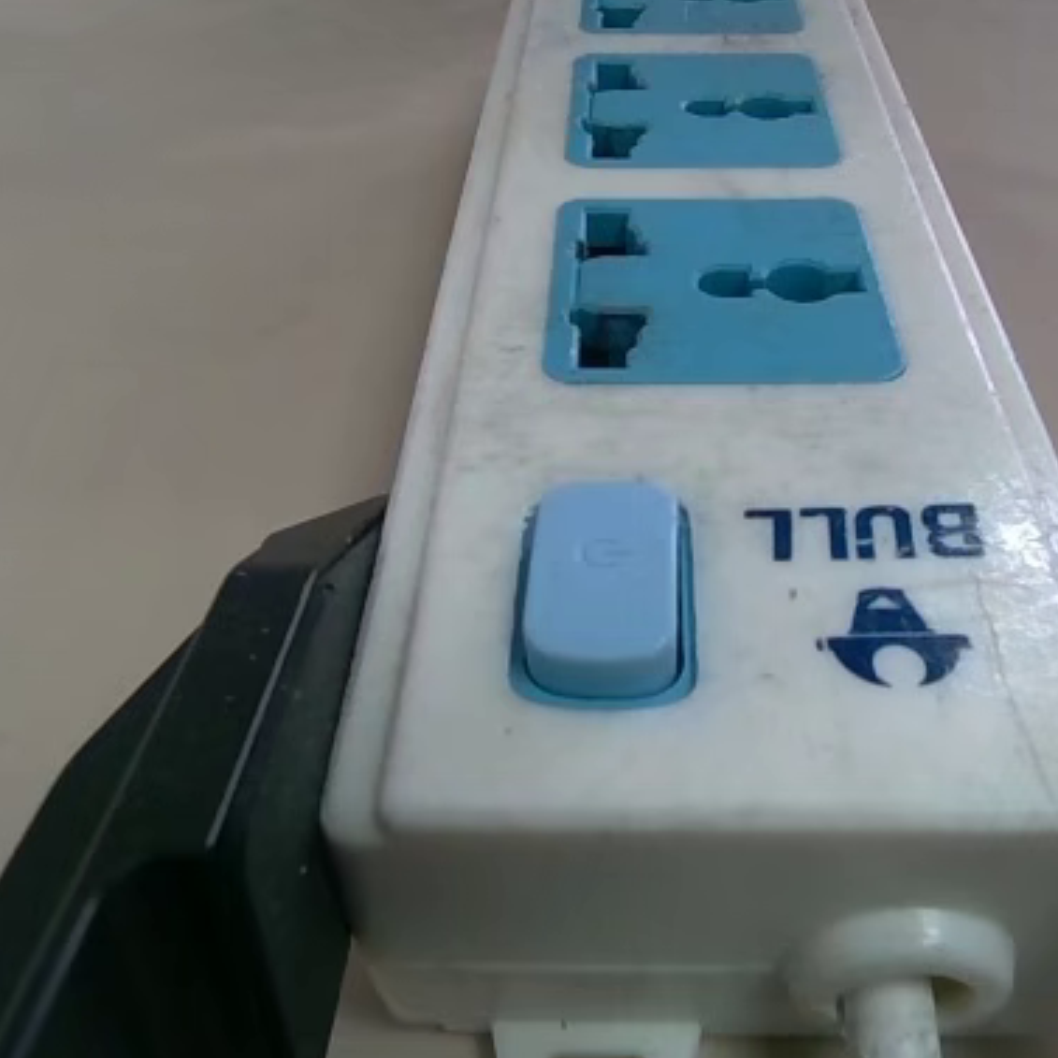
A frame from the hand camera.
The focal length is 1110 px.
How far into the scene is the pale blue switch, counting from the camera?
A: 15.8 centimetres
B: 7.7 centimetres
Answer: B
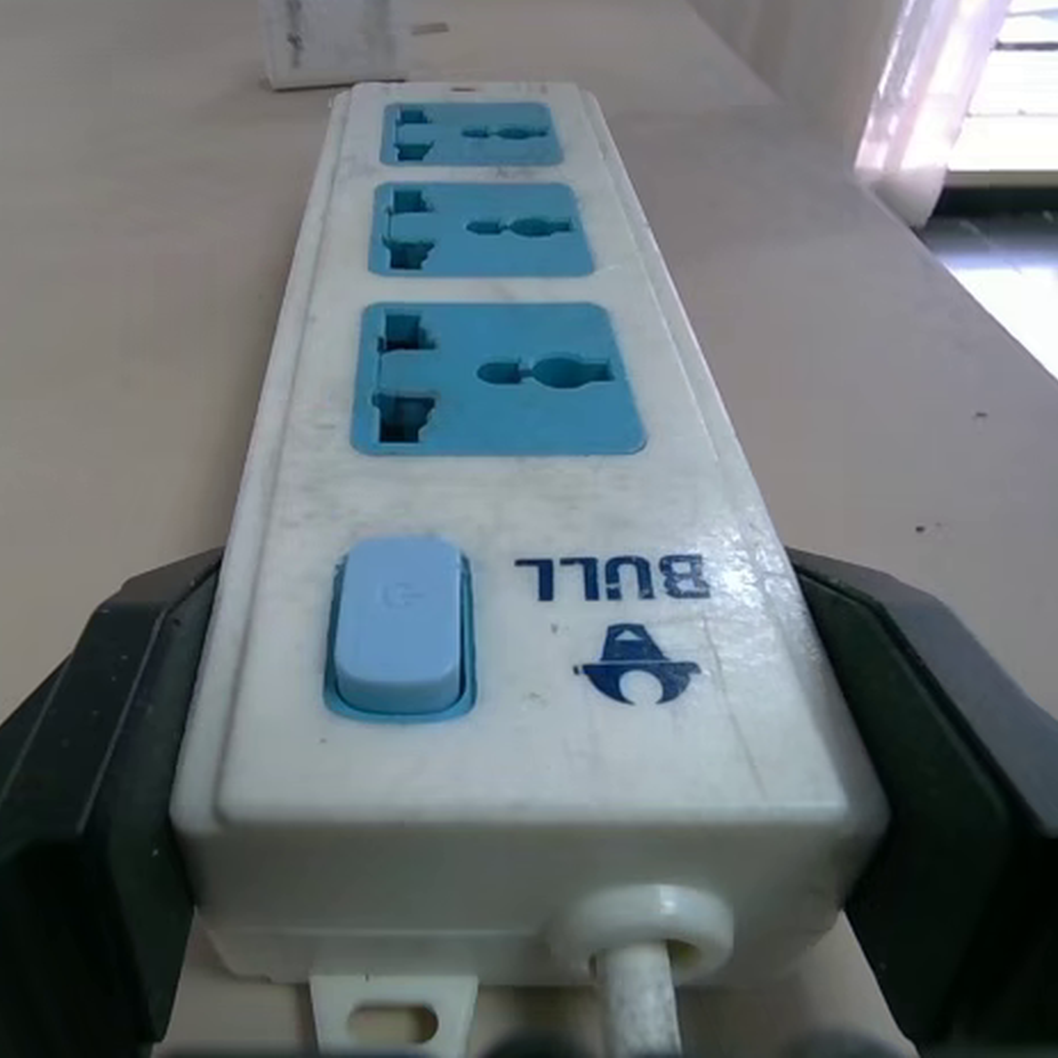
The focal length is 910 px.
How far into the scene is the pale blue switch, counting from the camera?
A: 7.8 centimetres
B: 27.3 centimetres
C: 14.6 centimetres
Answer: A
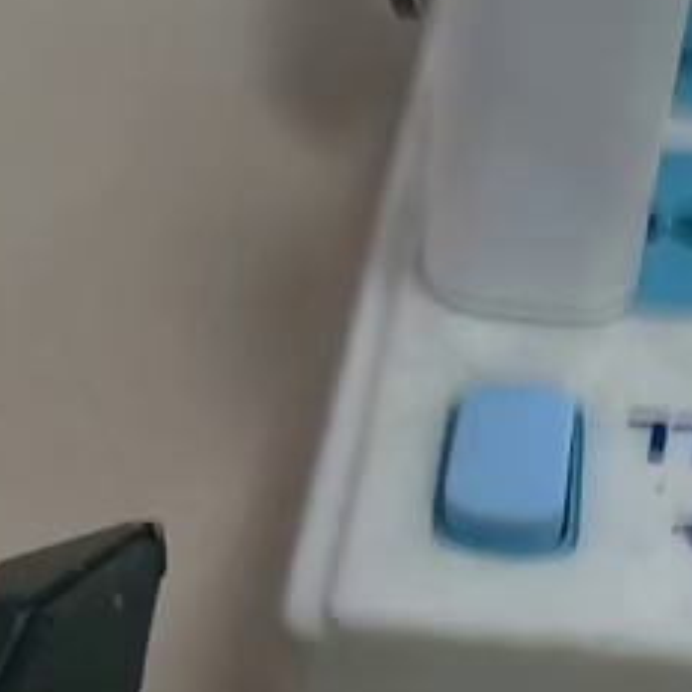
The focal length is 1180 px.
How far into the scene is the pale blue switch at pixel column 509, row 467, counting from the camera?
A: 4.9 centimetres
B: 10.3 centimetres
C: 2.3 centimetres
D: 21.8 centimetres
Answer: B
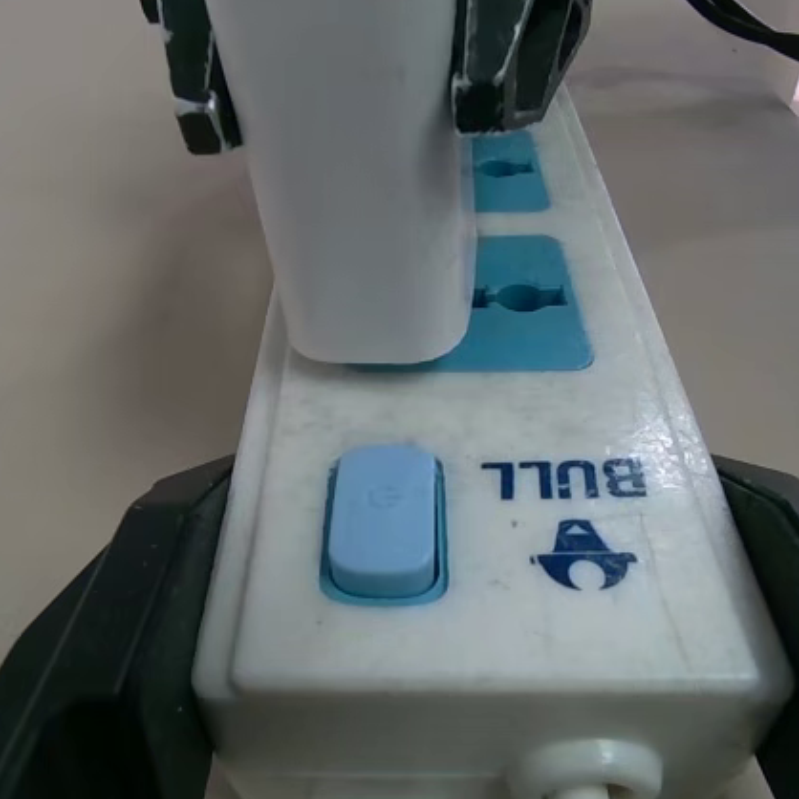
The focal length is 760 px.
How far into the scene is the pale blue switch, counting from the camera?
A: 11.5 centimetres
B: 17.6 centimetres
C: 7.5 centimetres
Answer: C
